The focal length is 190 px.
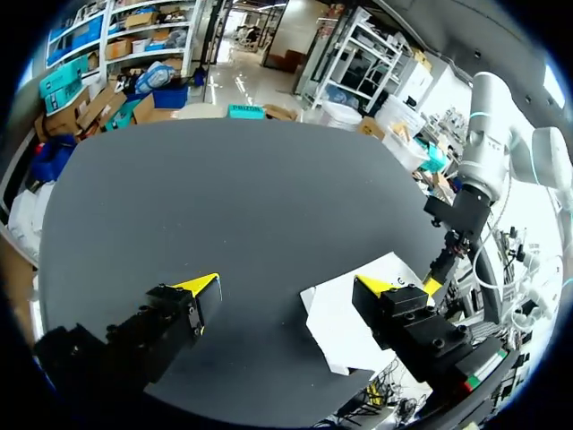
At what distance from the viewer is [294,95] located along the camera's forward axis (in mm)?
3061

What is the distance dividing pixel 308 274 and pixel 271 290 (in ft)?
0.214

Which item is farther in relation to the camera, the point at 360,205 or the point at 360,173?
the point at 360,173

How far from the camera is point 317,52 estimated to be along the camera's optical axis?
226.5 cm

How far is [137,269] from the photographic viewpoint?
0.627 feet

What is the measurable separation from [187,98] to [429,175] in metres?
2.759

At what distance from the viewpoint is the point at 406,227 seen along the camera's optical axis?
44.7cm

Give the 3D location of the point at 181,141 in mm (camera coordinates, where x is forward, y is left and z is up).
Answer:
(357, 240, 155)

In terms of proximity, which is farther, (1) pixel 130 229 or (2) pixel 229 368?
(1) pixel 130 229

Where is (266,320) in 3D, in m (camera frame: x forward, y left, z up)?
(0.220, 0.029, -0.145)

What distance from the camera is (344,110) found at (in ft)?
6.094

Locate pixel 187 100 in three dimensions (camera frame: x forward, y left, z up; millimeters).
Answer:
(1832, 1258, 1377)

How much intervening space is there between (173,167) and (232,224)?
0.561 feet

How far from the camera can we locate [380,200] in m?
0.473

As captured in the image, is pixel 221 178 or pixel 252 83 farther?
pixel 252 83

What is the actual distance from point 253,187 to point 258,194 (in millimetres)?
19

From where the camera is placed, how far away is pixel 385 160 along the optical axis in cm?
65.5

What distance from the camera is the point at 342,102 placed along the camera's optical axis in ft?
9.437

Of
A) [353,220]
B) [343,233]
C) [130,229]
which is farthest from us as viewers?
[353,220]

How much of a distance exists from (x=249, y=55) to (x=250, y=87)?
10.573 feet

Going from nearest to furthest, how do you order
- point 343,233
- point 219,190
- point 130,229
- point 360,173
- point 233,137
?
1. point 130,229
2. point 219,190
3. point 343,233
4. point 233,137
5. point 360,173

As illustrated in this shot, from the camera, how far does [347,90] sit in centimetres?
273.9

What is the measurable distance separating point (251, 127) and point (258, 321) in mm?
455
